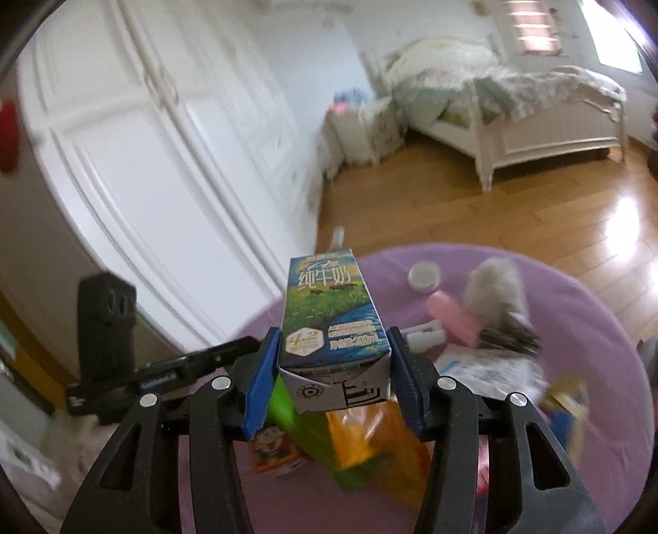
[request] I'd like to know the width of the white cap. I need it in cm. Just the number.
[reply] 4
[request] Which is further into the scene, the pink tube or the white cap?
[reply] white cap
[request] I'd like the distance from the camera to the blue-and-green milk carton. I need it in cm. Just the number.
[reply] 12
